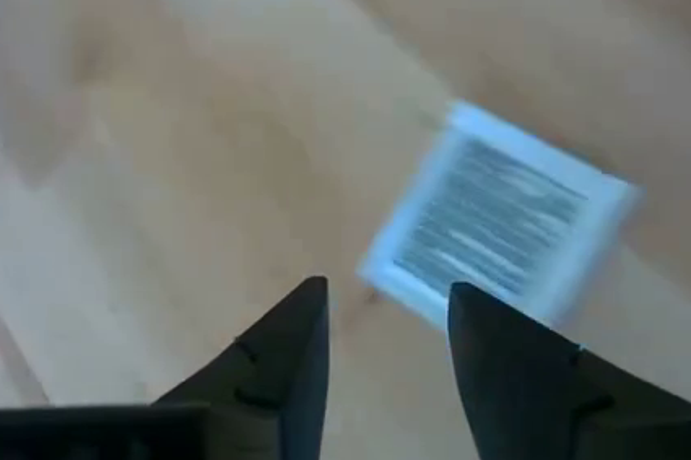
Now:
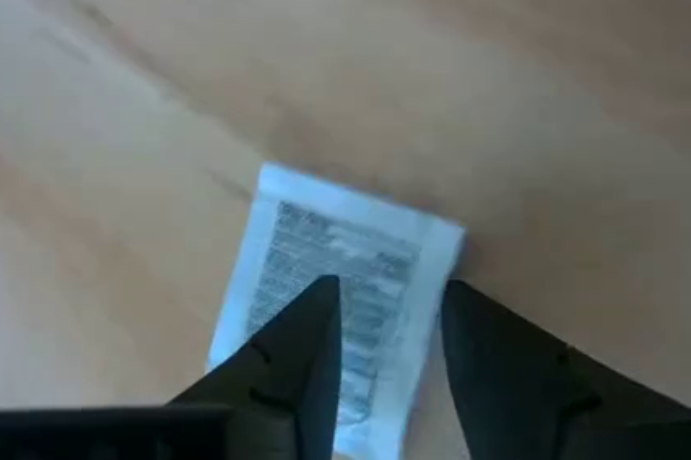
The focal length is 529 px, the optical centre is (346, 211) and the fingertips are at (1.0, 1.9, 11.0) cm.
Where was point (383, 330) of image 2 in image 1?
[540, 258]
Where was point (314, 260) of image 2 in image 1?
[492, 190]
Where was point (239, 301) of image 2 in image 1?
[410, 213]
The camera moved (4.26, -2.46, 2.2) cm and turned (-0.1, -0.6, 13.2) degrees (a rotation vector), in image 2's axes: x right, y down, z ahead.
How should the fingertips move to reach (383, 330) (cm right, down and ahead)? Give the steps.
Same point in image 1: (540, 258)
Lens distortion: small
Corrected for the turn = (540, 258) rotated by (0.1, 0.6, -13.2) degrees = (552, 211)
Parallax in x = 552 - 383 = 169 px
Pixels from centre = 552 - 346 = 206 px
Depth = (focal length × move right - pixels from centre × move ahead) / parallax = (529 × 4.26 - 206 × 2.2) / 169 = (2253.54 - 453.2) / 169 = 1800.34 / 169 = 10.7 cm
Right of the camera = (x - centre x) × depth / focal length = (383 - 346) × 10.7 / 529 = 0.7 cm
Down from the camera = (y - centre y) × depth / focal length = (330 - 211) × 10.7 / 529 = 2.4 cm
Offset = (right, down, depth) - fingertips = (0.7, 2.4, 10.7) - (1.0, 1.9, 11.0) = (-0.3, 0.5, -0.3) cm
Would closing now pinch that exact spot? yes
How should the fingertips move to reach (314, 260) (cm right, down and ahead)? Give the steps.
Same point in image 1: (492, 190)
Lens distortion: small
Corrected for the turn = (492, 190) rotated by (0.1, 0.6, -13.2) degrees = (489, 156)
Parallax in x = 489 - 314 = 175 px
Pixels from centre = 489 - 346 = 143 px
Depth = (focal length × move right - pixels from centre × move ahead) / parallax = (529 × 4.26 - 143 × 2.2) / 175 = (2253.54 - 314.6) / 175 = 1938.94 / 175 = 11.1 cm
Right of the camera = (x - centre x) × depth / focal length = (314 - 346) × 11.1 / 529 = -0.7 cm
Down from the camera = (y - centre y) × depth / focal length = (260 - 211) × 11.1 / 529 = 1.0 cm
Offset = (right, down, depth) - fingertips = (-0.7, 1.0, 11.1) - (1.0, 1.9, 11.0) = (-1.7, -0.9, 0.1) cm
Would closing now pinch that exact spot? yes
